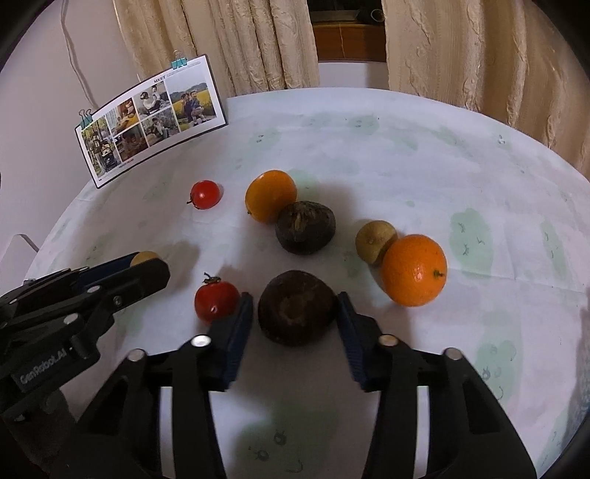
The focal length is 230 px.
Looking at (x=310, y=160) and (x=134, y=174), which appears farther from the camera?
(x=134, y=174)

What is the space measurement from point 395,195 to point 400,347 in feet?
0.457

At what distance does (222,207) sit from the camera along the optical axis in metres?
0.200

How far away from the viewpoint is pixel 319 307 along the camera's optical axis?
0.353 feet

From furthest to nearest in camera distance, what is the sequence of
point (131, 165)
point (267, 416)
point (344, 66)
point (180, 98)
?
point (344, 66), point (131, 165), point (180, 98), point (267, 416)

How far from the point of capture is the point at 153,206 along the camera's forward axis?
0.225m

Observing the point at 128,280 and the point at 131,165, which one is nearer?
the point at 128,280

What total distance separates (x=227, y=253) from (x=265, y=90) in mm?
499

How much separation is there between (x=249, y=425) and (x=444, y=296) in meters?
0.136

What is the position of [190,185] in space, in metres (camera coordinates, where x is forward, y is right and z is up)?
(0.236, -0.117, 0.065)

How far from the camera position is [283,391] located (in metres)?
0.100

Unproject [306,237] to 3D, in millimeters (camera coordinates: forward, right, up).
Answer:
(141, 8, 3)

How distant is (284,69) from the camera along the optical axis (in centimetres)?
44.5

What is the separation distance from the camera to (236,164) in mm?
246

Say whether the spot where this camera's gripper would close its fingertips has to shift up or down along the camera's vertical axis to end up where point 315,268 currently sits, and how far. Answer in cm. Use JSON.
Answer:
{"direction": "up", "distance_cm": 1.9}

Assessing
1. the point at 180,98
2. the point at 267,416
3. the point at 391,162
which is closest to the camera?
the point at 267,416

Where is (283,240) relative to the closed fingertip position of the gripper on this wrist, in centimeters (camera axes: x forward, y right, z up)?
(1.9, -0.7, 3.7)

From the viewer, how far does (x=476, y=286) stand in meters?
0.113

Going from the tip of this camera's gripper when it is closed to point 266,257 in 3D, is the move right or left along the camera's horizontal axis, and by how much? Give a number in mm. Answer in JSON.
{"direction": "left", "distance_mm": 20}

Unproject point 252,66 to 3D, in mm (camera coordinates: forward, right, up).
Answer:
(419, -98, 424)

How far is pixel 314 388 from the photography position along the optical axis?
9.9 centimetres

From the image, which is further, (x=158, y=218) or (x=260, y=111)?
(x=260, y=111)

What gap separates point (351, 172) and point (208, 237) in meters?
0.142

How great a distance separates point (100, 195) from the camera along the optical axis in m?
0.293

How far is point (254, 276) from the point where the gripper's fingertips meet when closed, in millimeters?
35

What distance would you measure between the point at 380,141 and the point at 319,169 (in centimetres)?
9.3

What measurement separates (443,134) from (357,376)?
1.039 ft
